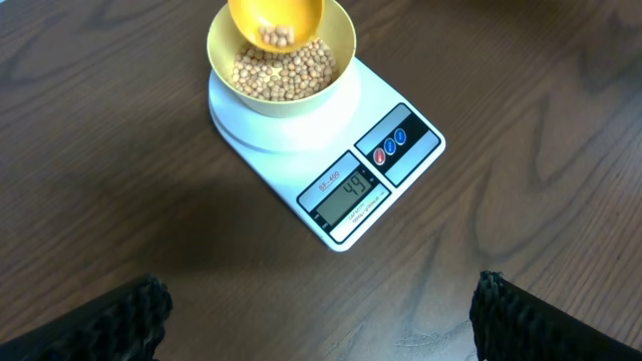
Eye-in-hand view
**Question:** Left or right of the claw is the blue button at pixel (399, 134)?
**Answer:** right

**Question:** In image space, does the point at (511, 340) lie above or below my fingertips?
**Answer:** below

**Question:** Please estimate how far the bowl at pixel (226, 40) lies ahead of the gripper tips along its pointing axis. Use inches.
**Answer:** 9 in

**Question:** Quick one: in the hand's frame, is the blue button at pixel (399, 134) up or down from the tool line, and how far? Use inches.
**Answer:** 1 in down

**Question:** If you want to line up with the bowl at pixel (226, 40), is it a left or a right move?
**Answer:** left

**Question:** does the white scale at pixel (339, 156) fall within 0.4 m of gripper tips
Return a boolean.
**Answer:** true

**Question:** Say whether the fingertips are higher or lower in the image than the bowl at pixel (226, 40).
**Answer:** lower

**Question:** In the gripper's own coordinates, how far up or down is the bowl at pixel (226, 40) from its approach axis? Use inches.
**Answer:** 2 in up

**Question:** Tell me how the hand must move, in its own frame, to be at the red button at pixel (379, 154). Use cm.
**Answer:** 5 cm right, then 4 cm down, then 21 cm forward

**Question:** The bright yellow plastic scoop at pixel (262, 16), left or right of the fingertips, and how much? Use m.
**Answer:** 0.05 m left

